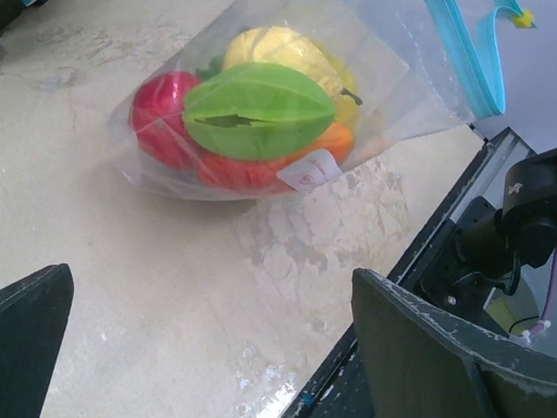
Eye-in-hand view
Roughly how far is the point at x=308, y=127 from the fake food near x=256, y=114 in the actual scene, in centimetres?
The 3D distance between the point at x=308, y=127 and the fake food near x=256, y=114 comes to 3 centimetres.
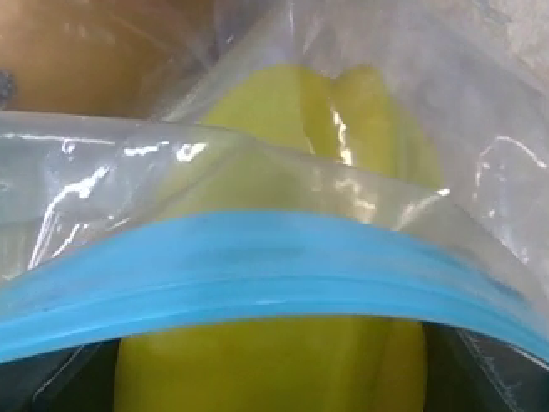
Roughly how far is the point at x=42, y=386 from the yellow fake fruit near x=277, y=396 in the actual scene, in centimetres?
The 3D distance between the point at x=42, y=386 and the yellow fake fruit near x=277, y=396 comes to 3 centimetres.
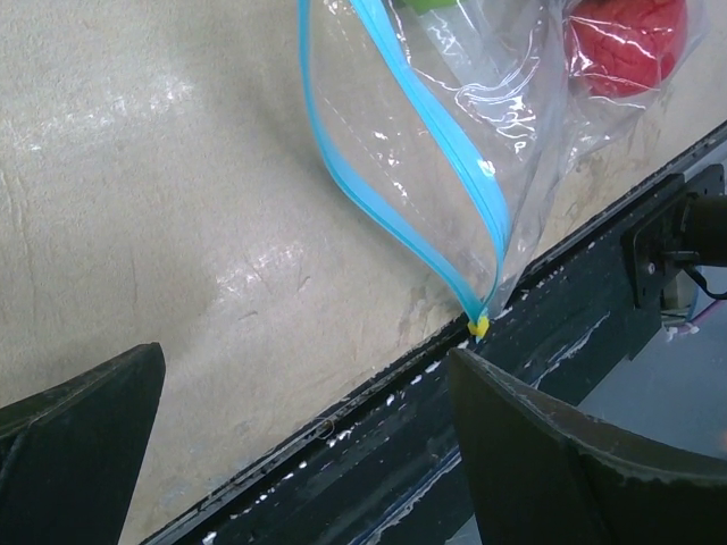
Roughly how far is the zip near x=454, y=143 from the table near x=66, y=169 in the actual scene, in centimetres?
The 3D distance between the zip near x=454, y=143 and the table near x=66, y=169 comes to 14 centimetres.
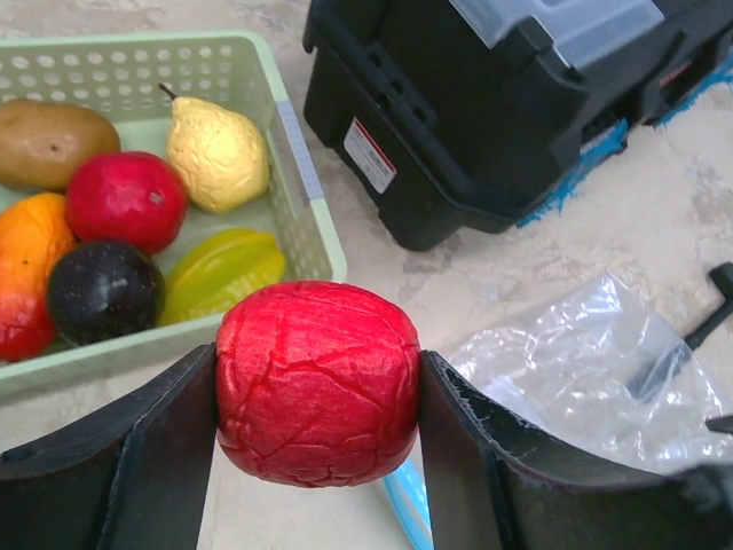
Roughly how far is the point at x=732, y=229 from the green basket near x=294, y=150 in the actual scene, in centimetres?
The 3D distance between the point at x=732, y=229 and the green basket near x=294, y=150 comes to 53 centimetres.
